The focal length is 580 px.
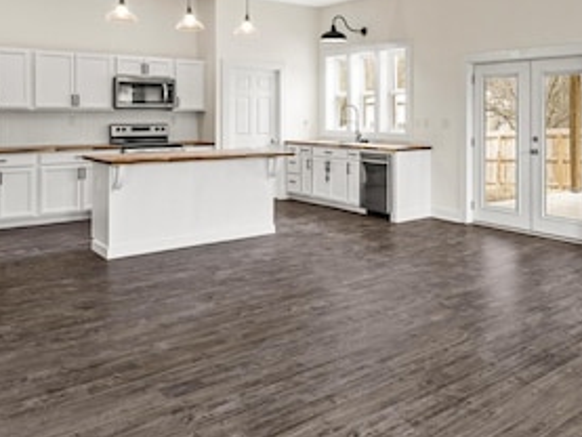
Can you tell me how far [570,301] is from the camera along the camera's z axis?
3.99 m

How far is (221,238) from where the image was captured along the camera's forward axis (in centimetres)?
643

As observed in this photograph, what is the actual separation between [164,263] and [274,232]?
1426 millimetres

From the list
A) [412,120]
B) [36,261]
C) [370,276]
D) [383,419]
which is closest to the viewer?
[383,419]

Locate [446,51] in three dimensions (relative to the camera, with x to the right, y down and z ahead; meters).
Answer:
(1.93, -2.08, 6.86)

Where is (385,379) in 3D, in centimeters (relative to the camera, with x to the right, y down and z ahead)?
(51, 81, 311)

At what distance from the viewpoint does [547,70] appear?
5685 millimetres

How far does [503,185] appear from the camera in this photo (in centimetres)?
648

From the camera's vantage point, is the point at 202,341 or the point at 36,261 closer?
the point at 202,341

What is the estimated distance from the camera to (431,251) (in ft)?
18.5

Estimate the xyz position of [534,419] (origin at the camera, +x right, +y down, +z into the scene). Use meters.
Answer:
(1.10, 0.90, 2.58)

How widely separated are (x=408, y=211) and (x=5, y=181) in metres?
4.64

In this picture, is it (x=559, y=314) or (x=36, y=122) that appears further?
(x=36, y=122)

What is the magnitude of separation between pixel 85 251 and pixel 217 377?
349 centimetres

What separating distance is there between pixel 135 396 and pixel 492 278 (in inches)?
109

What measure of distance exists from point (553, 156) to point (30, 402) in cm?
494

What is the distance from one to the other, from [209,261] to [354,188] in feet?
8.89

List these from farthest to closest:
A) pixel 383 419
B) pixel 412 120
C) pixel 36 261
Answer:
pixel 412 120 > pixel 36 261 > pixel 383 419

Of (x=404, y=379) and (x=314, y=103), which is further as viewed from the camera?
(x=314, y=103)

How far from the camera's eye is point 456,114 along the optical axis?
683 centimetres

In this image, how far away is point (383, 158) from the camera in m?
7.21

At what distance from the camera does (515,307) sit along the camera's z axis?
3.94 metres

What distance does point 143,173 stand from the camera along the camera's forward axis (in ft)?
19.7
